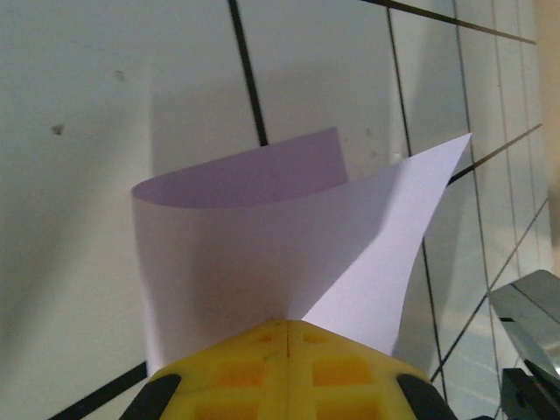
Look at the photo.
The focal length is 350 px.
### Along the camera's viewing axis, how much farther is point (x=217, y=18) than point (x=248, y=397)?
39 millimeters

### Along the camera's viewing axis, how much farther is point (x=388, y=38) than point (x=315, y=353)?
94 millimeters

### At what distance from the camera does point (x=313, y=255) appear?
98 millimeters

